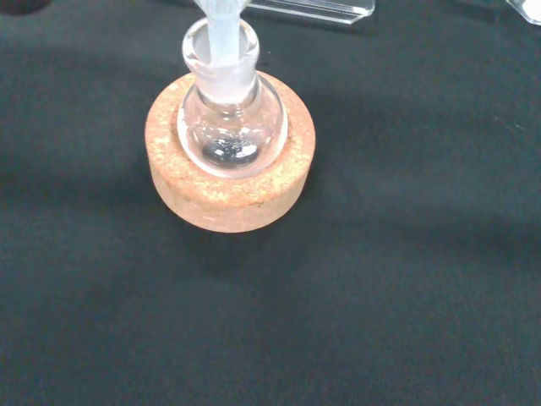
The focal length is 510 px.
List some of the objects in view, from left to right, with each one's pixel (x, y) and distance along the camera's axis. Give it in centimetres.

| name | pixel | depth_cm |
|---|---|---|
| round cork ring | [203, 200] | 22.1 |
| clear plastic object | [232, 122] | 21.8 |

